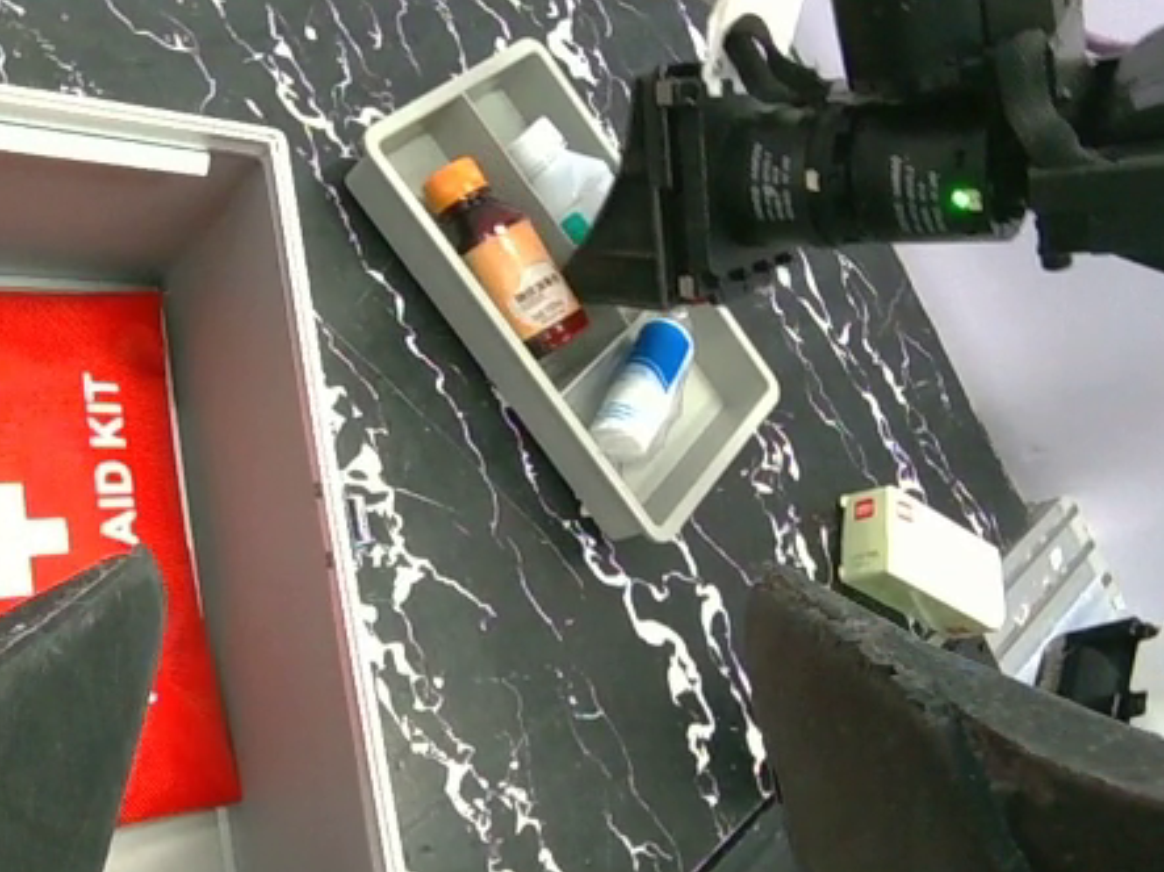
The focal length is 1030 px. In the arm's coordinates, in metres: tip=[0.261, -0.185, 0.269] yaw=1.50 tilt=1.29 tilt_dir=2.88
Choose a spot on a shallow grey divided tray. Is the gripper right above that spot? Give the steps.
Shallow grey divided tray: pixel (474, 114)
Where the gripper would land: (28, 722)
Offset right in the picture ~ 0.157 m
Offset up in the picture ~ 0.299 m
Picture right, in the arm's axes = (cos(yaw), sin(yaw)) = (cos(1.50), sin(1.50)) = (0.071, 0.997)
Picture up, in the arm's axes = (-sin(yaw), cos(yaw)) = (-0.997, 0.071)
Move = offset right * picture right + offset up * picture up = 0.157 * (0.071, 0.997) + 0.299 * (-0.997, 0.071) = (-0.287, 0.178) m
New position = tip + move = (0.261, -0.185) + (-0.287, 0.178) = (-0.026, -0.007) m
Length of the move = sqrt((-0.287)**2 + 0.178**2) = 0.338 m
Lined up (within 0.02 m)? 0.338 >= 0.02, so no
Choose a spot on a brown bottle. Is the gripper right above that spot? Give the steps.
Brown bottle: pixel (497, 245)
Where the gripper would land: (28, 722)
Offset right in the picture ~ 0.163 m
Offset up in the picture ~ 0.220 m
Picture right, in the arm's axes = (cos(yaw), sin(yaw)) = (cos(1.50), sin(1.50)) = (0.071, 0.997)
Picture up, in the arm's axes = (-sin(yaw), cos(yaw)) = (-0.997, 0.071)
Move = offset right * picture right + offset up * picture up = 0.163 * (0.071, 0.997) + 0.220 * (-0.997, 0.071) = (-0.208, 0.178) m
New position = tip + move = (0.261, -0.185) + (-0.208, 0.178) = (0.053, -0.007) m
Length of the move = sqrt((-0.208)**2 + 0.178**2) = 0.274 m
Lined up (within 0.02 m)? 0.274 >= 0.02, so no
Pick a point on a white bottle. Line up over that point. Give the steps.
White bottle: pixel (568, 179)
Where the gripper would land: (28, 722)
Offset right in the picture ~ 0.211 m
Offset up in the picture ~ 0.278 m
Picture right, in the arm's axes = (cos(yaw), sin(yaw)) = (cos(1.50), sin(1.50)) = (0.071, 0.997)
Picture up, in the arm's axes = (-sin(yaw), cos(yaw)) = (-0.997, 0.071)
Move = offset right * picture right + offset up * picture up = 0.211 * (0.071, 0.997) + 0.278 * (-0.997, 0.071) = (-0.262, 0.230) m
New position = tip + move = (0.261, -0.185) + (-0.262, 0.230) = (-0.001, 0.045) m
Length of the move = sqrt((-0.262)**2 + 0.230**2) = 0.349 m
Lined up already (within 0.02 m)? 0.349 >= 0.02, so no
